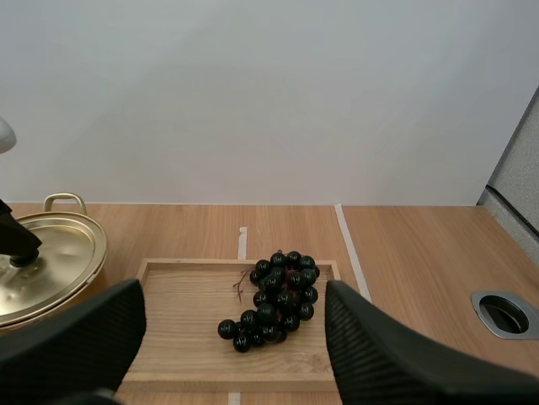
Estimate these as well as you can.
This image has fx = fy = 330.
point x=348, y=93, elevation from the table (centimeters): 20
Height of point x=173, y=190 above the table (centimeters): 3
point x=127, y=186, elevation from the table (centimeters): 4
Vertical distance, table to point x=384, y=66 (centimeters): 24
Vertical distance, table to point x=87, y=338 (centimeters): 27
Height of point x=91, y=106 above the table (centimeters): 18
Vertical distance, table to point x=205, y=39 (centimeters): 27
